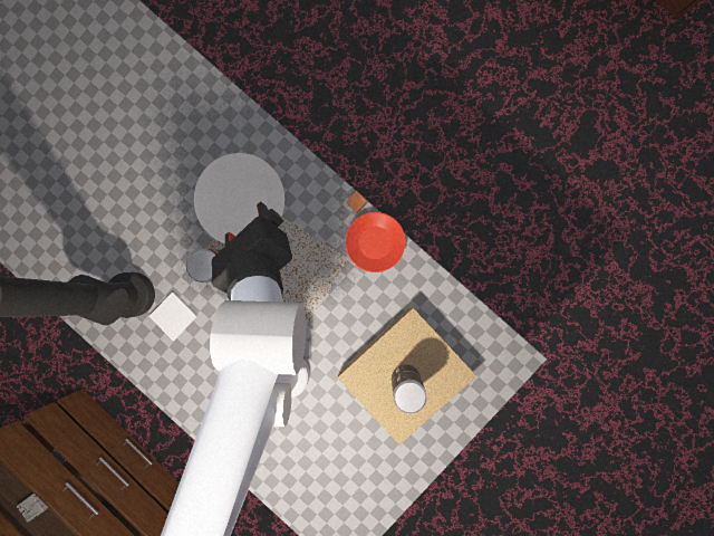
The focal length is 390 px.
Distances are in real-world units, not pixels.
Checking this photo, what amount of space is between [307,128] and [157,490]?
70.35 inches

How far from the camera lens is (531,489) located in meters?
1.812

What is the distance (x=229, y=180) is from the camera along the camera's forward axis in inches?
37.35

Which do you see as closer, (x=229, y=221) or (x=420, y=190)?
(x=229, y=221)

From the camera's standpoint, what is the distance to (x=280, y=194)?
929 mm

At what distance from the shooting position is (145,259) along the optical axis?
0.970 meters

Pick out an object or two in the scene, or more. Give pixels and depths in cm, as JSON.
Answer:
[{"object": "plate", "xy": [235, 193], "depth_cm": 94.9}, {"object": "box", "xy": [395, 353], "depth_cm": 88.5}, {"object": "tile", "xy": [173, 316], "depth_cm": 96.2}]

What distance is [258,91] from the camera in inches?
72.36

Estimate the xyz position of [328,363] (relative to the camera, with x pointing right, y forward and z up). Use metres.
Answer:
(-0.069, 0.951, -0.232)

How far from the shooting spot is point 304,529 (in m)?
0.964

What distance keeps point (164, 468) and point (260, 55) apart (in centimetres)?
203.2

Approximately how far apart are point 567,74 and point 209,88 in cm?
159.6

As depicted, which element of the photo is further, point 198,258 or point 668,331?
point 668,331

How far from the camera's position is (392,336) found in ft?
2.903

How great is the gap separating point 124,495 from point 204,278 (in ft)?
4.538

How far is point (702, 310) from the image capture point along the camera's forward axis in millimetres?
1752

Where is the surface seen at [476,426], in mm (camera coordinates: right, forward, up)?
(287, 935, -377)

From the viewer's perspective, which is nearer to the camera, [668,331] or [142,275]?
[142,275]
